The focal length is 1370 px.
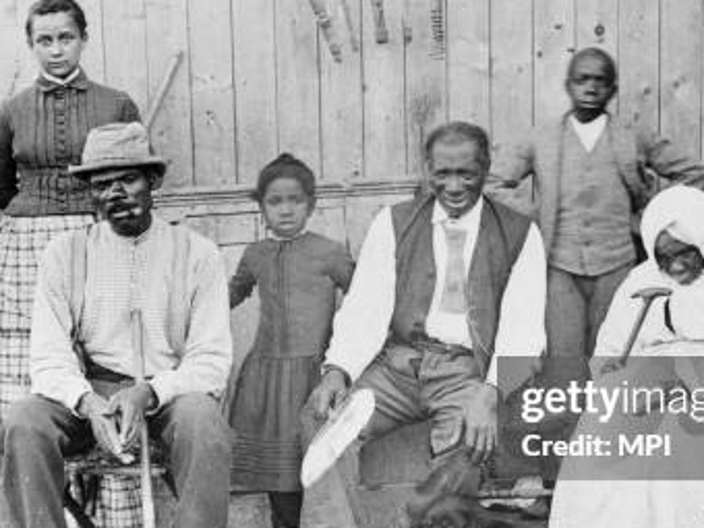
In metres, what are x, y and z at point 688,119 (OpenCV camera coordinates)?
(1.09, -0.47, 4.41)

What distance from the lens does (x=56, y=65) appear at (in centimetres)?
396

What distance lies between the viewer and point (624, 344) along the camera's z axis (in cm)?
360

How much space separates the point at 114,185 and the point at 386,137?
1196 millimetres

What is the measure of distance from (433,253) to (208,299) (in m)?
0.67

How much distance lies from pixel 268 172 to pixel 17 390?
957 mm

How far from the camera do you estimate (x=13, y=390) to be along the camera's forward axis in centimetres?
393

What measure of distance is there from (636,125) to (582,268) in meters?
0.61

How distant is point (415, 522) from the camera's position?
353cm

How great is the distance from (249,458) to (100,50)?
156cm

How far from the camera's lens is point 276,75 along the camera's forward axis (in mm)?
4551

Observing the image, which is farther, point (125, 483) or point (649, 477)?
point (125, 483)

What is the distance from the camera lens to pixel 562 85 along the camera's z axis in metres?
4.46

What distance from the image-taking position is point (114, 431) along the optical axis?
3411mm

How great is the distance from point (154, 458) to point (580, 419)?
1112 millimetres

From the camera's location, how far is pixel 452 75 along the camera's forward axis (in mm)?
4491

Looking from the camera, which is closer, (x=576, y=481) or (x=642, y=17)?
(x=576, y=481)

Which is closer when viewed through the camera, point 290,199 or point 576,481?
point 576,481

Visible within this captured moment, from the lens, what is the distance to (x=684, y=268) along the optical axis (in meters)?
3.53

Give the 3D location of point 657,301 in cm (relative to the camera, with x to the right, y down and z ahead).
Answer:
(80, 10, 358)

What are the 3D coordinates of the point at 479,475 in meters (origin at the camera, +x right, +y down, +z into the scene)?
(0.34, 0.57, 3.66)
